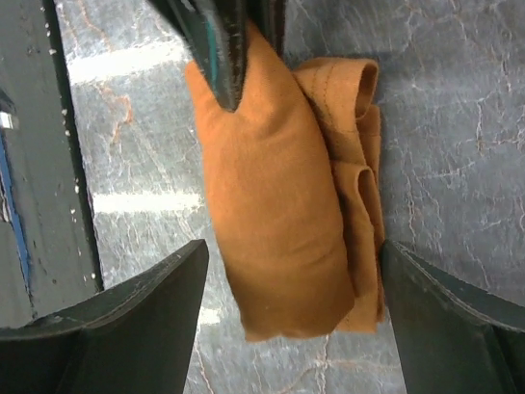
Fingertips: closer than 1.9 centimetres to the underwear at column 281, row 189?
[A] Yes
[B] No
B
